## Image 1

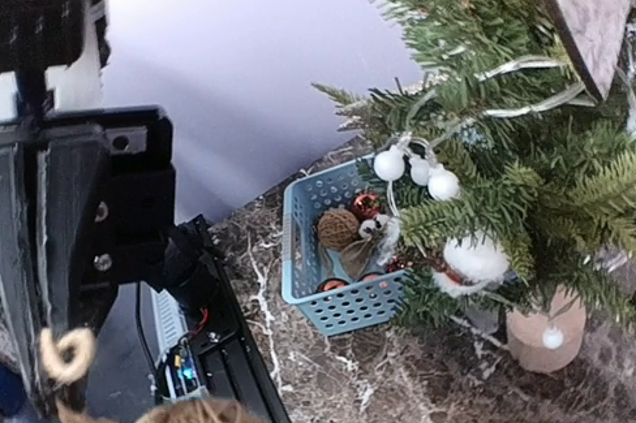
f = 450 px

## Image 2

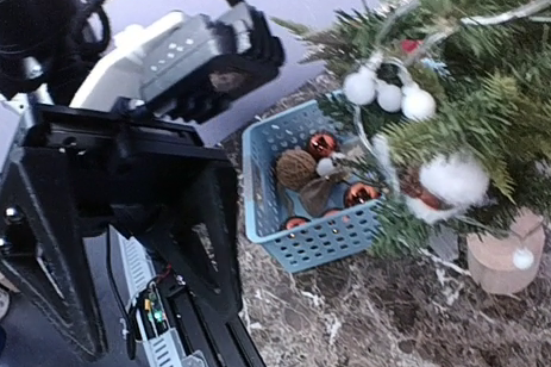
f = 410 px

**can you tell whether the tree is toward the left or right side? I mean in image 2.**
right

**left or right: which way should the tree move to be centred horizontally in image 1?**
left

